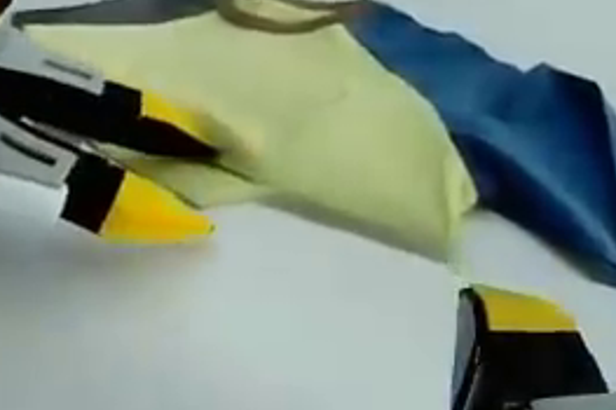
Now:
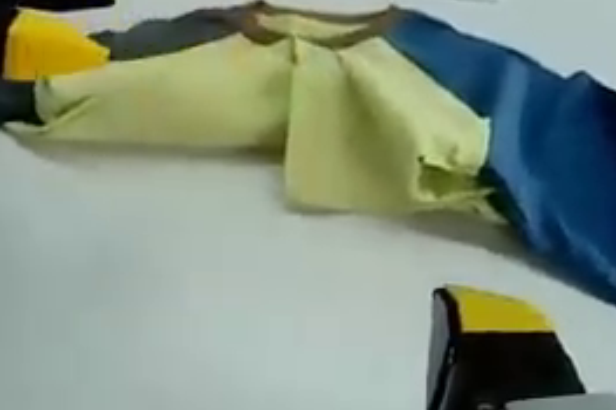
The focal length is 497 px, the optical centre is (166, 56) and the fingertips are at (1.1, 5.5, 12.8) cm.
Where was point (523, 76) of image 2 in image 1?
[479, 68]
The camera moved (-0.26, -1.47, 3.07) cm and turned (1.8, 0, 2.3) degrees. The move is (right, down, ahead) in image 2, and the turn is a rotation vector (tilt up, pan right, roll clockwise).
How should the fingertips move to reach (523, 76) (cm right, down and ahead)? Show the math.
In image 1: (479, 68)
Lens distortion: too large to triangulate
Depth ≈ 24.8 cm
Right of the camera ≈ 21.9 cm
Down from the camera ≈ 1.2 cm
From the fingertips = (right, down, depth) − fingertips = (21.9, 1.2, 24.8) − (1.1, 5.5, 12.8) = (20.8, -4.3, 12.0) cm
Between the fingers? no
